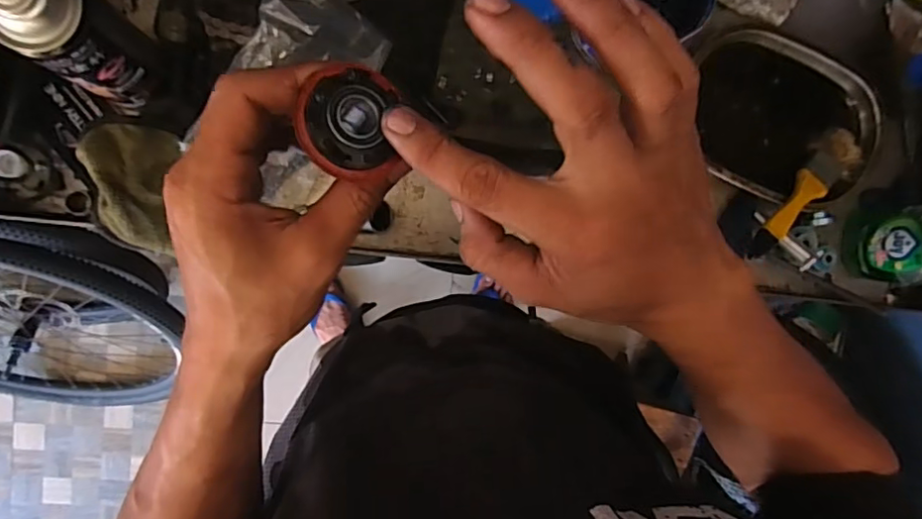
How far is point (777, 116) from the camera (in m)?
0.560
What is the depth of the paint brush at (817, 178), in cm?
56.8
